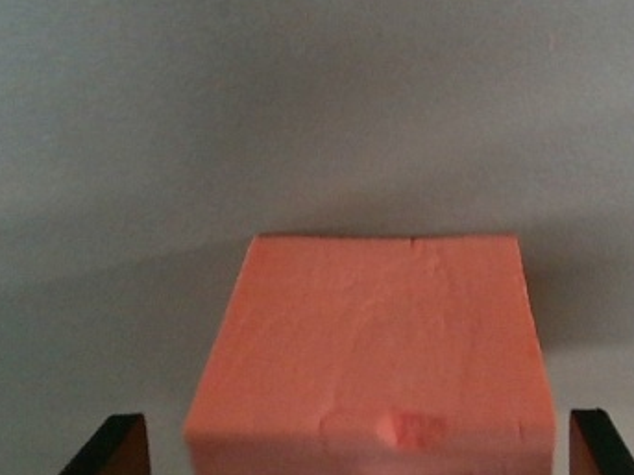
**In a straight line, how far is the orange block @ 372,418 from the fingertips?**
4.7 centimetres

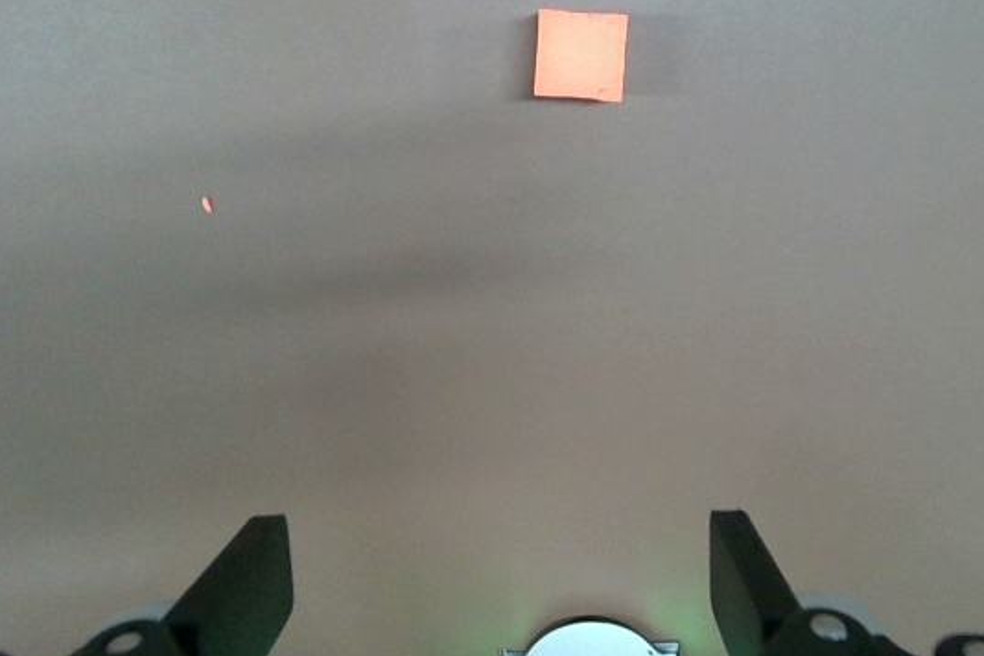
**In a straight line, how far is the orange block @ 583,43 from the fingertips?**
44.1 centimetres

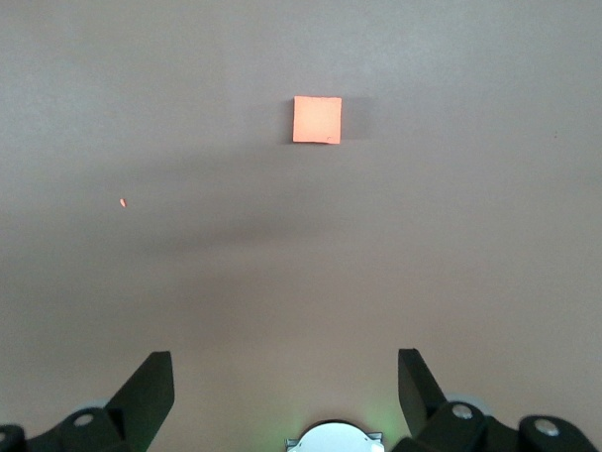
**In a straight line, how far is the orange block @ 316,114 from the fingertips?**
43.9 centimetres

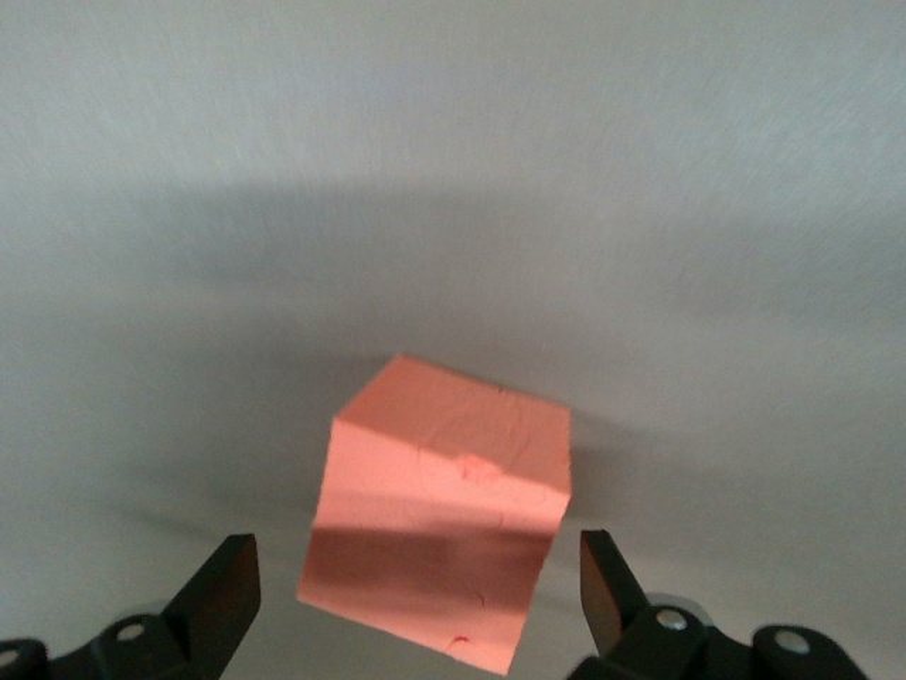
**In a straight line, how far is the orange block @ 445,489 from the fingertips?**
3.5 centimetres

